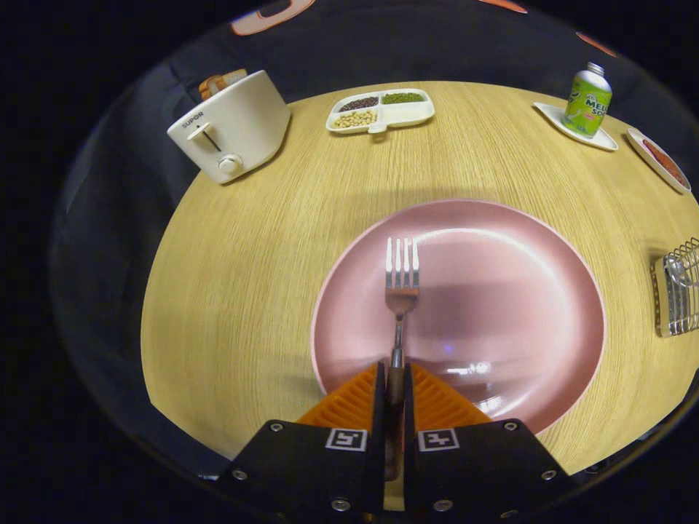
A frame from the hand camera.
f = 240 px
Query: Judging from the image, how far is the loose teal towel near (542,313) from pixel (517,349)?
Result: This image doesn't seem to have a loose teal towel in it.
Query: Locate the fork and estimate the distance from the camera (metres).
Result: (401,292), 0.172 meters
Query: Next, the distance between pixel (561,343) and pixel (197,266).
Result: About 0.411 meters.
